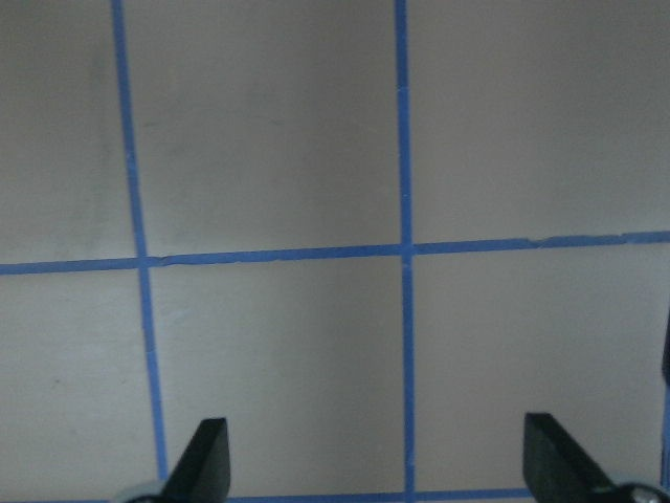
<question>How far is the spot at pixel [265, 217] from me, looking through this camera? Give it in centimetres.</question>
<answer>43.4 cm</answer>
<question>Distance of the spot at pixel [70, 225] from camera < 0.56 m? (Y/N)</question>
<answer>Y</answer>
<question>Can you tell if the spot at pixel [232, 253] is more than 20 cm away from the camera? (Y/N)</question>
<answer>Y</answer>
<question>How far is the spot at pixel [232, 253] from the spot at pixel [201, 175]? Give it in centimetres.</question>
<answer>7.4 cm</answer>
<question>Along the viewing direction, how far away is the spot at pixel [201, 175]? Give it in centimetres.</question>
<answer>43.0 cm</answer>
